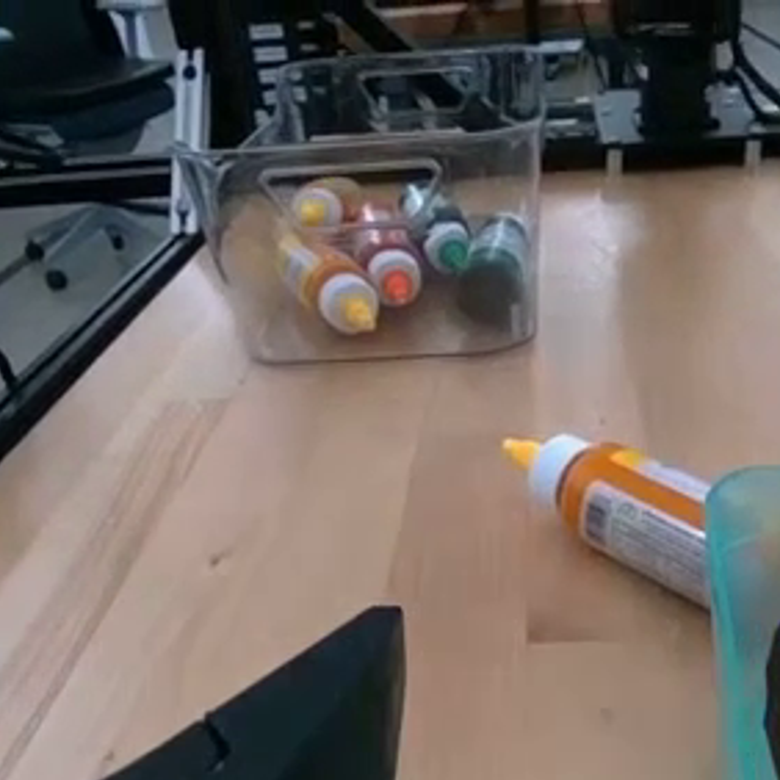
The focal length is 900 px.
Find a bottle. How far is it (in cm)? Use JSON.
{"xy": [618, 496], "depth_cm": 29.2}
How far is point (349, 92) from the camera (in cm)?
57.2
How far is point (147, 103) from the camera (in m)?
2.908
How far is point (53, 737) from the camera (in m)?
0.255
